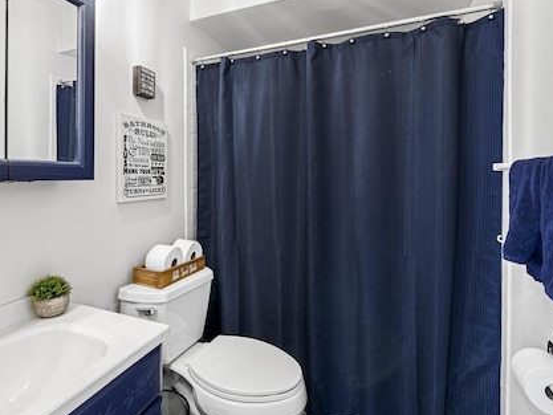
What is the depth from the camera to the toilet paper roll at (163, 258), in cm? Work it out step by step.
Edges: (144, 258), (183, 258)
Physical size across the view ≈ 15.6 cm
Apparent size = 183 - 144 = 39 px
Focal length ≈ 330 px
Distance = focal length × physical size / apparent size = 330 × 15.6 / 39 = 132.0 cm
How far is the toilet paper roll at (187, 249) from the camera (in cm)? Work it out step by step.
Edges: (173, 244), (201, 245)
Physical size across the view ≈ 12.5 cm
Apparent size = √((201 - 173)² + (245 - 244)²) = 28 px
Distance = focal length × physical size / apparent size = 330 × 12.5 / 28 = 147.3 cm
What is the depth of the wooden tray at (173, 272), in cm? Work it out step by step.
Edges: (132, 276), (205, 265)
Physical size across the view ≈ 29.8 cm
Apparent size = √((205 - 132)² + (276 - 265)²) = 74 px
Distance = focal length × physical size / apparent size = 330 × 29.8 / 74 = 132.9 cm
